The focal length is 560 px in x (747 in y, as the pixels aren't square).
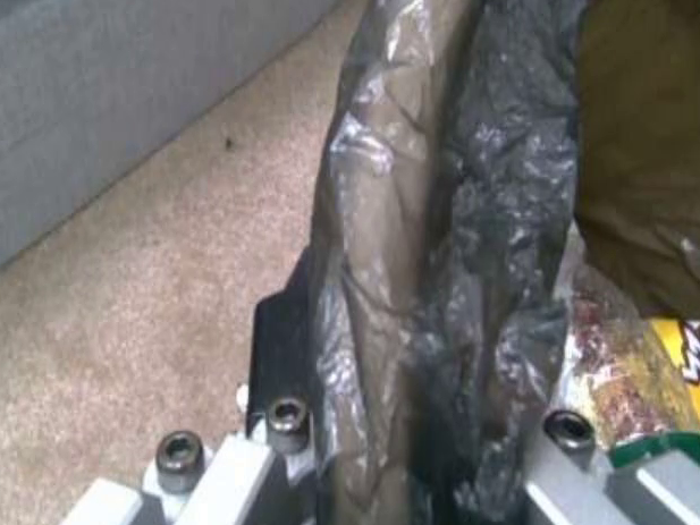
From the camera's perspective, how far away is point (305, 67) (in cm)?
60.2

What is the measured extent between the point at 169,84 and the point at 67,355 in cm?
18.9

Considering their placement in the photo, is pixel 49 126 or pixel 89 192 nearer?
pixel 49 126

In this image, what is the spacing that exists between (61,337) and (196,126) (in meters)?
0.201

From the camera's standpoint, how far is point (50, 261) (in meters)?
0.440

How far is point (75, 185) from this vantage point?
44.0 cm

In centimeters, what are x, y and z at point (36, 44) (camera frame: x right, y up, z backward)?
(-21.0, 11.0, -34.9)

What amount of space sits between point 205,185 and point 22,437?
8.79 inches

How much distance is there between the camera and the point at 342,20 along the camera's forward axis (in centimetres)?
64.0

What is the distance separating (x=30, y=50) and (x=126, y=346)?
0.590 feet

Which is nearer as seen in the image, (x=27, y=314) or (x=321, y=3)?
(x=27, y=314)

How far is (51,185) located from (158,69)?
0.367 feet

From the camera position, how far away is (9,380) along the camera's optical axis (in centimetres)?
39.3

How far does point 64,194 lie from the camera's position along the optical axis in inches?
17.10

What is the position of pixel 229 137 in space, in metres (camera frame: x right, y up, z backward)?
(-0.119, 0.092, -0.536)

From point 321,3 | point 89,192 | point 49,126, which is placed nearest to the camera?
point 49,126

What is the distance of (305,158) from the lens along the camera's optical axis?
550 millimetres

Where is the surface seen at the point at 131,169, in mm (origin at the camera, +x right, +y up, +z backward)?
(-199, 63, -484)

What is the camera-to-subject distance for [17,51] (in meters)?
0.340

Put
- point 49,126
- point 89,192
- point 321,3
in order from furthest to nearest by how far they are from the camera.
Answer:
point 321,3 > point 89,192 > point 49,126

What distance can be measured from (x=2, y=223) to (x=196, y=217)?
0.519 ft

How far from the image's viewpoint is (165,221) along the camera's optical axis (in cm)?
48.0

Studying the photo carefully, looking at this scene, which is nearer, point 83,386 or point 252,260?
point 83,386
